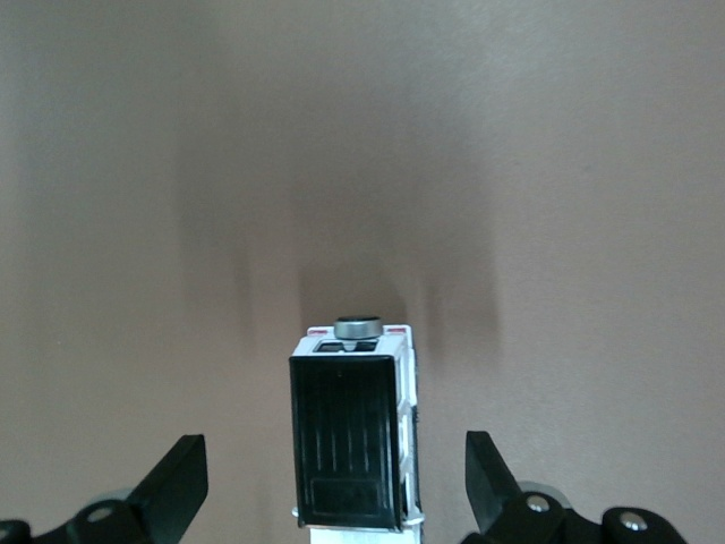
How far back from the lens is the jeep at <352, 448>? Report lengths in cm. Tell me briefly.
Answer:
Roughly 17.3 cm.
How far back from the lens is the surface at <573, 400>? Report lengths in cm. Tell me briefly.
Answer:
Roughly 20.5 cm.
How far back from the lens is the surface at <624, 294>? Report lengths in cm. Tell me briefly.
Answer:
Roughly 20.0 cm.
